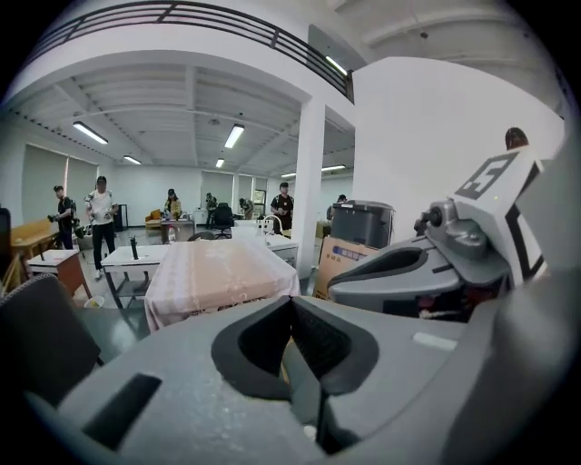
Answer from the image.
shallower of the spot at pixel 201,289 and the table at pixel 218,272: spot at pixel 201,289
the spot at pixel 315,153 depth from viewpoint (feet): 4.8
deeper object, the spot at pixel 183,126 vs the spot at pixel 211,174: spot at pixel 211,174
